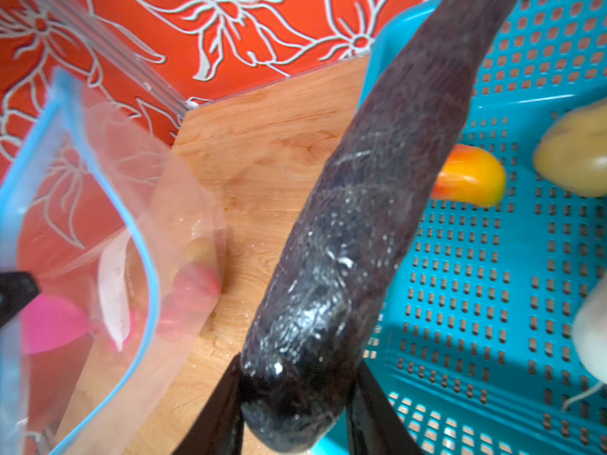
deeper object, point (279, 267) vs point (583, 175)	Point (583, 175).
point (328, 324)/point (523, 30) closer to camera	Point (328, 324).
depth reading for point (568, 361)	0.195 meters.
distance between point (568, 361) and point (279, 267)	0.247 meters.
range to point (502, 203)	0.245 meters.
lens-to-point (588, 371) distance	0.188 meters.
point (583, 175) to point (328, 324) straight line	0.248 meters.
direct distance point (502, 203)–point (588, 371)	0.130 meters.
